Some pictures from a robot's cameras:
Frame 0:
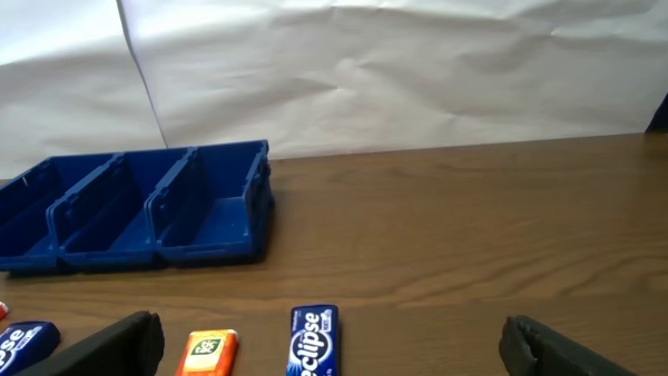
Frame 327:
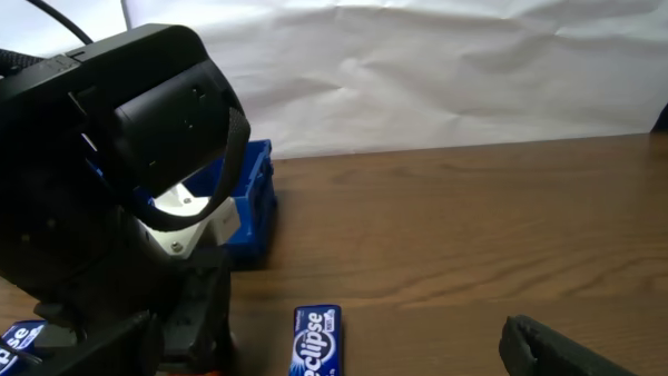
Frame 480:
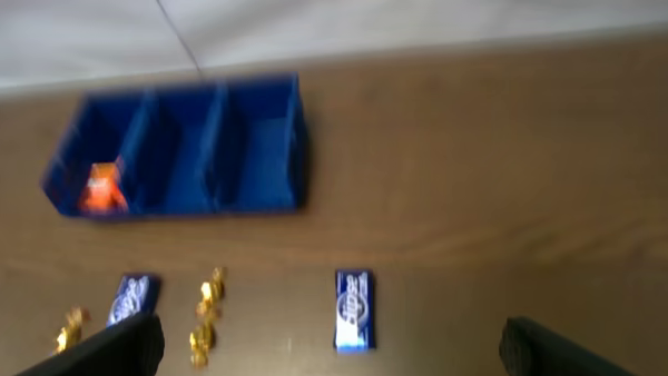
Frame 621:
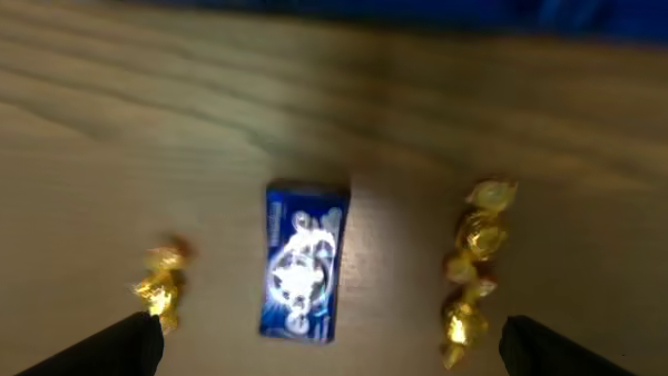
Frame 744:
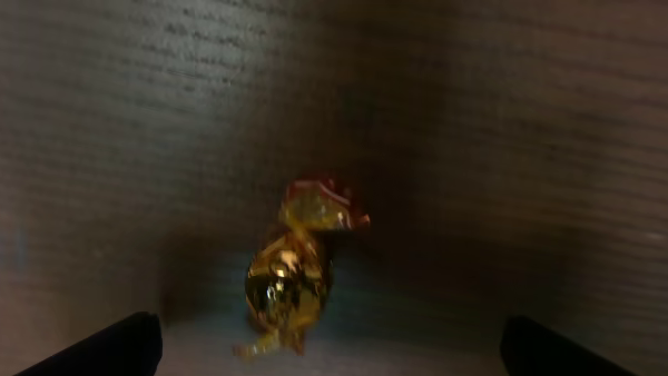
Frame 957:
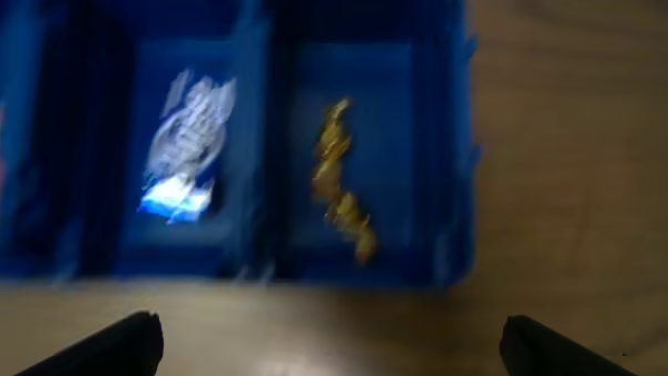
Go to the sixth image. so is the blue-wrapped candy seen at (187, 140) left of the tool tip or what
yes
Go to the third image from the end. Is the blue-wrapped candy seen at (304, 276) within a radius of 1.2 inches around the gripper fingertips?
no
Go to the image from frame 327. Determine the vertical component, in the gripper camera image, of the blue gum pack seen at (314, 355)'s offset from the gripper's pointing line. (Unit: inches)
5.8 inches down
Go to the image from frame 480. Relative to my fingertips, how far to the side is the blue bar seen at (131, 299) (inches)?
8.7 inches left
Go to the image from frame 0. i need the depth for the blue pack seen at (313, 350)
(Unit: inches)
about 10.5 inches
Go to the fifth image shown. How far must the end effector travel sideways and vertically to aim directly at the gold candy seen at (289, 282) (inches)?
0.4 inches left / 0.8 inches up
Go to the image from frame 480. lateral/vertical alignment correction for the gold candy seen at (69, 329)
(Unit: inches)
12.0 inches left / 9.6 inches down
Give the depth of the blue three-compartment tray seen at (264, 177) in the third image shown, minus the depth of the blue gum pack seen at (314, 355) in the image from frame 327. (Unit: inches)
8.3 inches
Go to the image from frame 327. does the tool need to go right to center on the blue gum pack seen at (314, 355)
no
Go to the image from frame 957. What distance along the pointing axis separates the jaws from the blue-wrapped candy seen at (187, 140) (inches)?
about 4.0 inches
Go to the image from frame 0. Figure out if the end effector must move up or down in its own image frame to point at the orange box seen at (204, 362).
down
